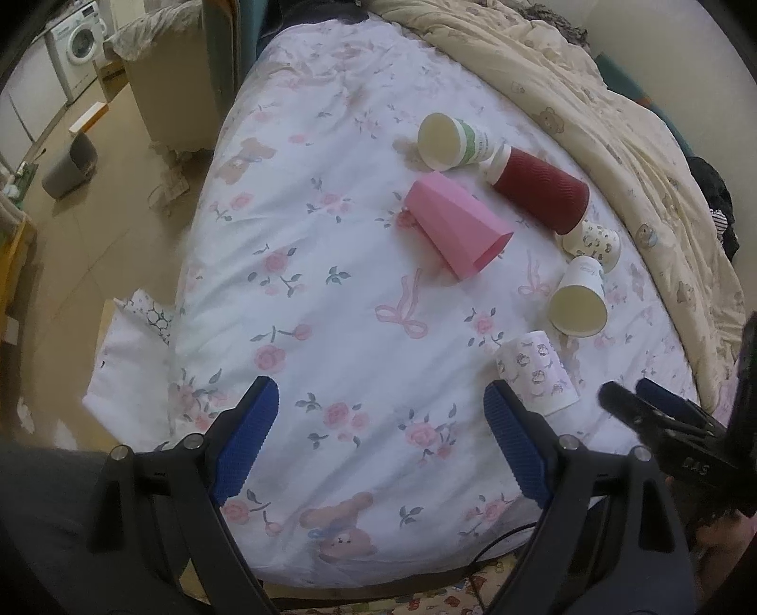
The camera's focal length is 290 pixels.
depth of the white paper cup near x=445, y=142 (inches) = 12
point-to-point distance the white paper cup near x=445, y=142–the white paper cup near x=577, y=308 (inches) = 9
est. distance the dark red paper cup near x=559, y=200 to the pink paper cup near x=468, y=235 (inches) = 7
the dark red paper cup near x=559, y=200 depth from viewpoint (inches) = 12
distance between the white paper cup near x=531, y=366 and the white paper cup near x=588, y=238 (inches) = 9
